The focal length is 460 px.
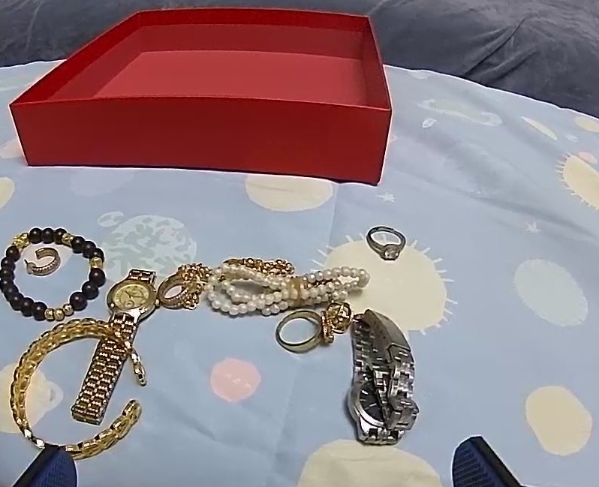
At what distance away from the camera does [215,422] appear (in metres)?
0.157

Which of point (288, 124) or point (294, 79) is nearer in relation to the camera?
point (288, 124)

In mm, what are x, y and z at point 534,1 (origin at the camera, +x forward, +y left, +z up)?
(917, -577, 608)

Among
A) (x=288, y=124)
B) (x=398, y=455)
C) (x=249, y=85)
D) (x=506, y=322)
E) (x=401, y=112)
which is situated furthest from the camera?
(x=249, y=85)

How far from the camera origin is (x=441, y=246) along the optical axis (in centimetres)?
24.1

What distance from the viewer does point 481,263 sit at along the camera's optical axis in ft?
0.770

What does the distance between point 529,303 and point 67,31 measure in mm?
1025

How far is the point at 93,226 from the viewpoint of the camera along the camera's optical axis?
23.6 centimetres

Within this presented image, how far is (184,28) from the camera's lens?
44.1 centimetres

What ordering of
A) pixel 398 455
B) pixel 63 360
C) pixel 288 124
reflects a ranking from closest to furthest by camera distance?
pixel 398 455 < pixel 63 360 < pixel 288 124

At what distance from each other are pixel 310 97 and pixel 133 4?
27.51 inches

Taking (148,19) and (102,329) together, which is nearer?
(102,329)

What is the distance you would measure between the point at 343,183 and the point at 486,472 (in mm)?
209

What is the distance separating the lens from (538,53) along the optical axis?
31.28 inches

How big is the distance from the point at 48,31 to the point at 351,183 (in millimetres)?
937

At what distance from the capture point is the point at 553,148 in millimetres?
346

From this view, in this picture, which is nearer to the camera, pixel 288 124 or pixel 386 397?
pixel 386 397

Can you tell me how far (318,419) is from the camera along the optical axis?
0.530ft

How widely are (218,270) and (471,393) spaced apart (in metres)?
0.120

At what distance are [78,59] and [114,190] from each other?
159 millimetres

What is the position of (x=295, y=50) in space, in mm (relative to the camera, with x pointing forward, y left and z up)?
(451, 1, 201)

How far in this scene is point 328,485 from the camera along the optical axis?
14.2 centimetres

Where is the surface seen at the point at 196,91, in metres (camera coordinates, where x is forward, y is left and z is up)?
(0.373, 0.085, 0.132)
